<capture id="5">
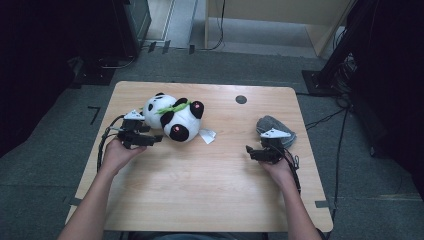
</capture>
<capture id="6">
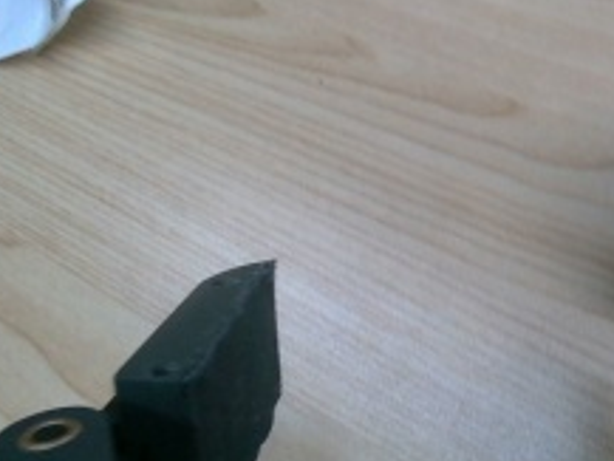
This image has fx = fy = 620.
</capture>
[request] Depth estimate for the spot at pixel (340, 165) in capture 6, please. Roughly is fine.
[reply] 16 centimetres.
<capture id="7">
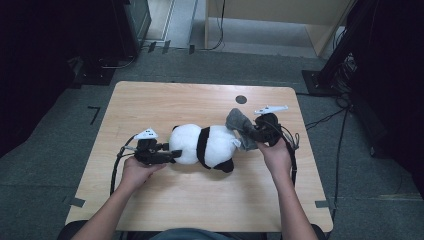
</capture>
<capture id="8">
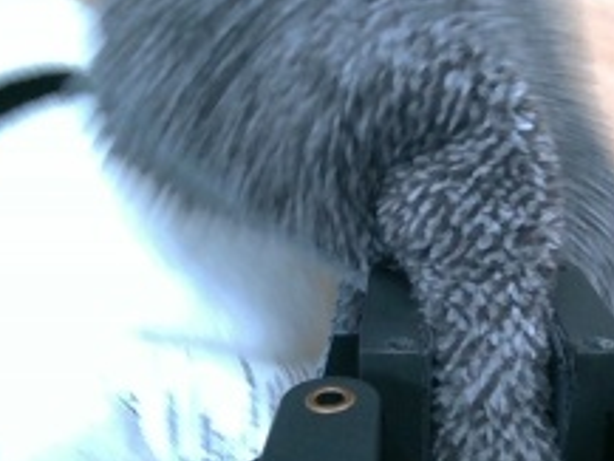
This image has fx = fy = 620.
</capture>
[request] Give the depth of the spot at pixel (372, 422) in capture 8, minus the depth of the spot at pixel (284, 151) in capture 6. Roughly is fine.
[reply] -10 centimetres.
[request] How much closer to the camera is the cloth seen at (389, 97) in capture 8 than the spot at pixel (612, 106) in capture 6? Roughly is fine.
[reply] 6 centimetres.
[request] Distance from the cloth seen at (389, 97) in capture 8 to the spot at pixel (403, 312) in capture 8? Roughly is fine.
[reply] 3 centimetres.
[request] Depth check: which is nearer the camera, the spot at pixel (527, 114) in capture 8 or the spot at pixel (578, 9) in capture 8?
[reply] The spot at pixel (527, 114) in capture 8.
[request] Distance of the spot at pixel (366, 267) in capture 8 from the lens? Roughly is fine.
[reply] 10 centimetres.
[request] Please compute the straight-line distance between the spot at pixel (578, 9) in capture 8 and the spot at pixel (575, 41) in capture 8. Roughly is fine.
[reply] 2 centimetres.
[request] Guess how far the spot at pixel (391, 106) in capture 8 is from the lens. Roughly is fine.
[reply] 9 centimetres.
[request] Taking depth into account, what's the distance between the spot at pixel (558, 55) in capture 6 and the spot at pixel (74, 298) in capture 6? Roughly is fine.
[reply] 14 centimetres.
